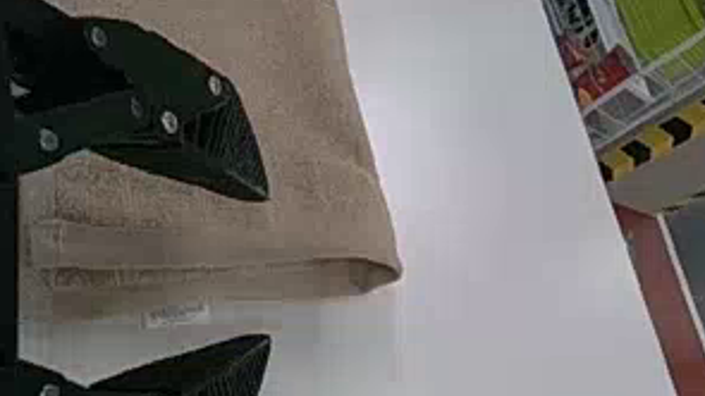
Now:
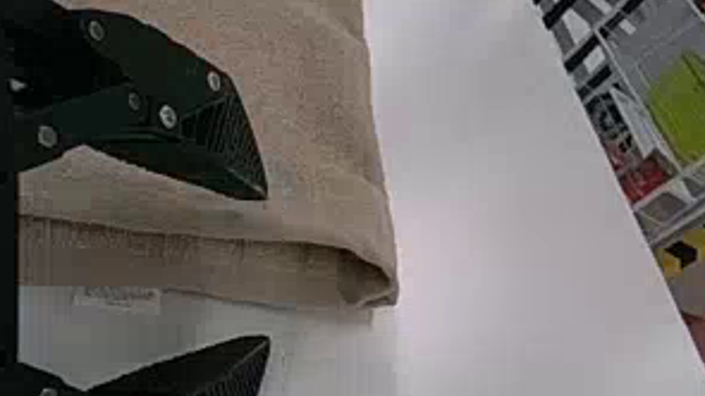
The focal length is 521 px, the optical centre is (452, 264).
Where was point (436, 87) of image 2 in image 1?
out of view
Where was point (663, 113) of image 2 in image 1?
[628, 8]
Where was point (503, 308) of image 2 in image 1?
[452, 187]
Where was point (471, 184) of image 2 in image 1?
[429, 77]
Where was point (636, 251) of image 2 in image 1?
[577, 145]
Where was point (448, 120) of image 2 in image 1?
[408, 13]
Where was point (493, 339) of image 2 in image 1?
[443, 212]
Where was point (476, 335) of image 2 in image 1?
[429, 207]
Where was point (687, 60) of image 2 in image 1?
out of view
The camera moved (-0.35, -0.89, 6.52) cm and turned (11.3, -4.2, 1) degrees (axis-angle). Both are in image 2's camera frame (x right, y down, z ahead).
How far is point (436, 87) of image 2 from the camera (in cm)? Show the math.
Match in image 1: out of view, so can't triangulate
Estimated depth ≈ 43.7 cm
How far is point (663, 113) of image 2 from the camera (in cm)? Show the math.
Match in image 1: (628, 8)
Lens distortion: small
Without the rotation = (628, 8) rotated by (-11.3, 4.2, -1) degrees = (654, 118)
Disparity in x = 654 − 663 = -9 px, too small to triangulate
Estimated depth ≈ 163.1 cm
